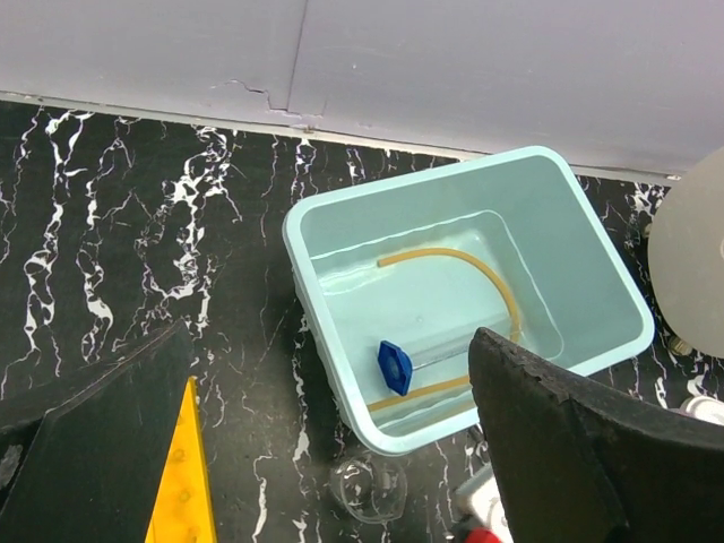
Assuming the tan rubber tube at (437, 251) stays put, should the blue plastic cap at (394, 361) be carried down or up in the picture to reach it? Up.
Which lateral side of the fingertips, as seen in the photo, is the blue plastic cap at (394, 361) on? Right.
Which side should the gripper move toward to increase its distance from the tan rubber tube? Left.
